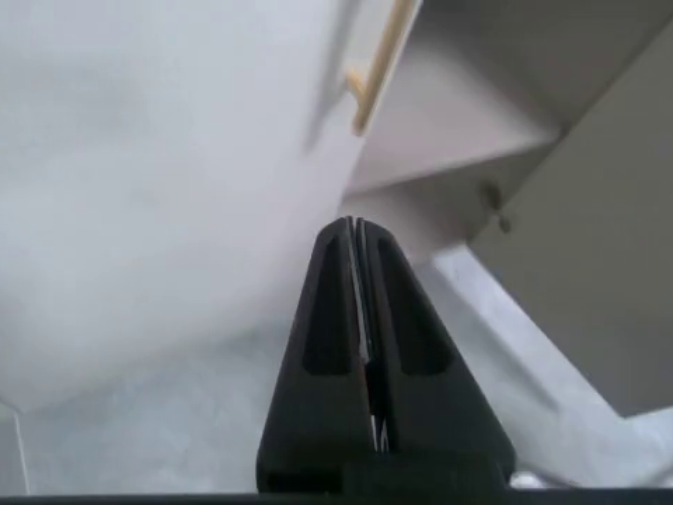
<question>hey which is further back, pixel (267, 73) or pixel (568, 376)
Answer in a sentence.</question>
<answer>Checking pixel (267, 73) against pixel (568, 376), the farther from the camera turns out to be pixel (568, 376).</answer>
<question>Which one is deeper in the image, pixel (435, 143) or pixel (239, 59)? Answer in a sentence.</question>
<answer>Between pixel (239, 59) and pixel (435, 143), the more distant from the lens is pixel (435, 143).</answer>
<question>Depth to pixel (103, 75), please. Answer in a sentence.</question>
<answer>Seen from the camera, pixel (103, 75) lies at a depth of 24.9 cm.</answer>
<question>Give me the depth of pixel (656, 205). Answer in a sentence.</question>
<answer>The picture puts pixel (656, 205) at a depth of 61.3 cm.</answer>
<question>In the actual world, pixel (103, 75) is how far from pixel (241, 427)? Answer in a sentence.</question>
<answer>Going straight from pixel (103, 75) to pixel (241, 427) covers 61.5 cm.</answer>
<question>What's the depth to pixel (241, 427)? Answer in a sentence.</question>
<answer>Relative to the camera, pixel (241, 427) sits at a depth of 73.2 cm.</answer>
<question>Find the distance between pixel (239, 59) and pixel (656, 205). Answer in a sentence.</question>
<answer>In the real scene, pixel (239, 59) and pixel (656, 205) are separated by 58.6 cm, point to point.</answer>
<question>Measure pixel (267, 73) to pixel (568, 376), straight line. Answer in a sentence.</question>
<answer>A straight line from pixel (267, 73) to pixel (568, 376) would be 93.8 cm long.</answer>
